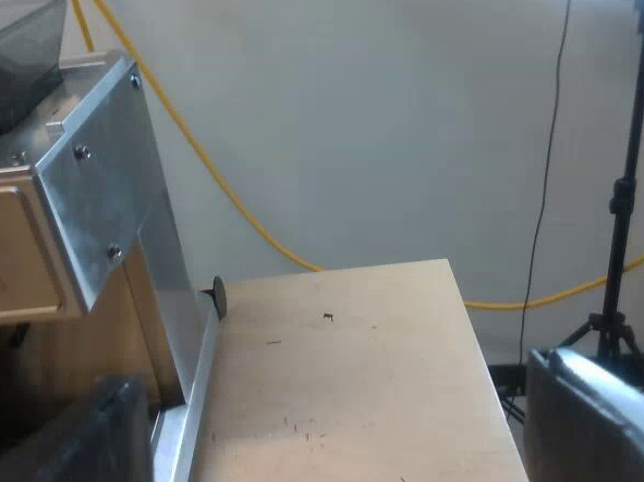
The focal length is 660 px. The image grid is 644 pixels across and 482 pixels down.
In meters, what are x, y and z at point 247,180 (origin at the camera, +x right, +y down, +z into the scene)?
(-0.149, -0.123, 1.347)

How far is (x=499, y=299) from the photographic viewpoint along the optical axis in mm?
1496

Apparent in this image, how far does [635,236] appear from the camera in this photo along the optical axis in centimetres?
143.2

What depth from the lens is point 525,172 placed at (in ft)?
4.448

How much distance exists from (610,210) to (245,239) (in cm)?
70.8

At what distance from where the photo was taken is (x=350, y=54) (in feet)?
4.052

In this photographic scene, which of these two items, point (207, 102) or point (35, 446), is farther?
point (207, 102)

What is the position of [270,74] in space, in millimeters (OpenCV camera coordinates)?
(-95, -309, 1246)

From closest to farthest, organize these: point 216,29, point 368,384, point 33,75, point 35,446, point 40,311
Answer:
point 35,446 → point 40,311 → point 33,75 → point 368,384 → point 216,29

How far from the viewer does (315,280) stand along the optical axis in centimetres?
84.8

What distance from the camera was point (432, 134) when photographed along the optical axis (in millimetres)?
1315

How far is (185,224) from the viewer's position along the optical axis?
4.556 ft

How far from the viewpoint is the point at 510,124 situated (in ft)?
4.292

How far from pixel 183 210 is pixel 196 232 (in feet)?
0.181

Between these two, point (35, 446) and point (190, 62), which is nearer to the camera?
point (35, 446)

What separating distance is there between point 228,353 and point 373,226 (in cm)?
72.2

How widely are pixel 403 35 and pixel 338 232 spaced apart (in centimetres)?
41.7

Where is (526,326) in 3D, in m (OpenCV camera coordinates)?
(0.462, 0.195, 1.501)

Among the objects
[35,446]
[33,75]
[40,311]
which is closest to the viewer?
[35,446]

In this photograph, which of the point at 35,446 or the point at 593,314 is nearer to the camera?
the point at 35,446

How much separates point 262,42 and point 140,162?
0.731 m

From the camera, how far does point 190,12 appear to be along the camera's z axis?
46.50 inches

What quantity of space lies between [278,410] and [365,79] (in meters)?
0.781
